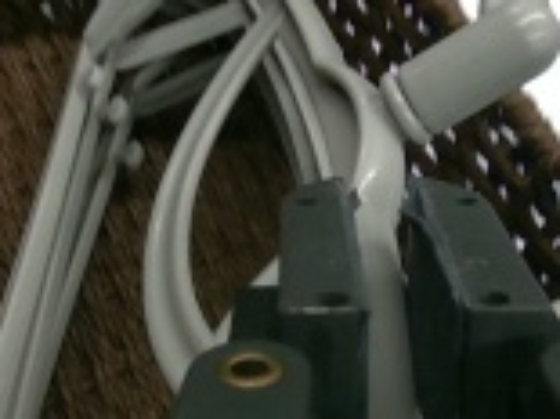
Prompt: Say how far the point at x=522, y=167 is from the point at x=532, y=193. I need it in centimeters.
Response: Around 0.7 centimeters.

Prompt: Estimate the distance between the camera and the point at x=182, y=106. I need it in centimeters.
Response: Around 30.1 centimeters.

Prompt: Give the depth of the point at x=348, y=413 relative to the camera. I need it in centimeters.
Response: Around 7.9 centimeters.

Prompt: Is distance camera to the point at x=532, y=193 smaller than 9 centimeters?
Response: No.

Prompt: If I'm looking through this camera, how far away is the point at x=522, y=167? I need it in centimeters.
Response: Around 20.2 centimeters.

Prompt: Quick one: depth of the point at x=511, y=319? I need it in centimeters.
Response: Around 7.7 centimeters.

Prompt: Give the depth of the point at x=467, y=359 relative to the camera. I need it in centimeters.
Response: Around 7.7 centimeters.

